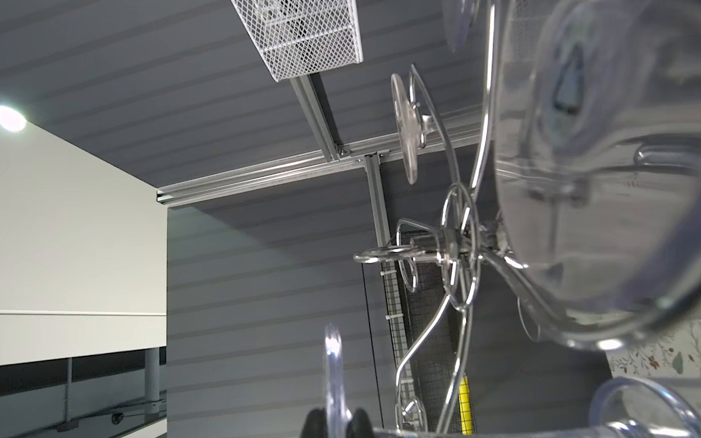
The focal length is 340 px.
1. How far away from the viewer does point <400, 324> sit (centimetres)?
Around 72 cm
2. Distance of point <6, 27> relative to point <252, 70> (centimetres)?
Around 30 cm
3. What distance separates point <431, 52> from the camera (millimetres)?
Around 592 mm
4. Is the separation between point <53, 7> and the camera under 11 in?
No
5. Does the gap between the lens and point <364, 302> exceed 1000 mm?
No
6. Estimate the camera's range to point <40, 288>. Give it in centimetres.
Around 157 cm
